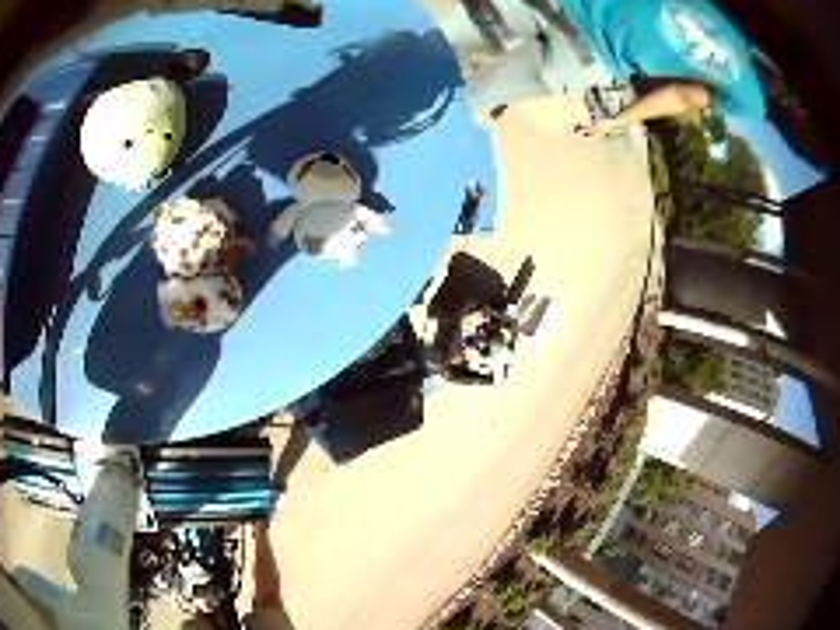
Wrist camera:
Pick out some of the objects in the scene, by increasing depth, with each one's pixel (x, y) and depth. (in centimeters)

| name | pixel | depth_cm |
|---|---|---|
| white round plush toy | [194, 236] | 20.4 |
| white round plush toy | [204, 302] | 23.2 |
| white plush toy | [327, 215] | 29.2 |
| blue striped fabric | [229, 488] | 39.3 |
| black chair | [379, 397] | 80.8 |

